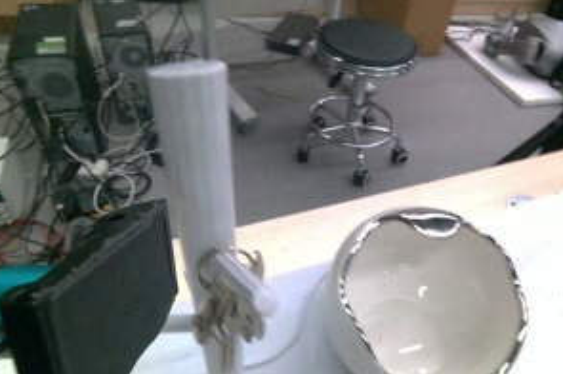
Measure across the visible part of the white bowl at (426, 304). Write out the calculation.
True size ≈ 13.2 cm
Opposite edges: (329, 307), (525, 307)
Apparent size = 525 − 329 = 196 px
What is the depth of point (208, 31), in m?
1.599
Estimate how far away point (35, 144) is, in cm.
139.1
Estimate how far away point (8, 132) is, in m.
1.448
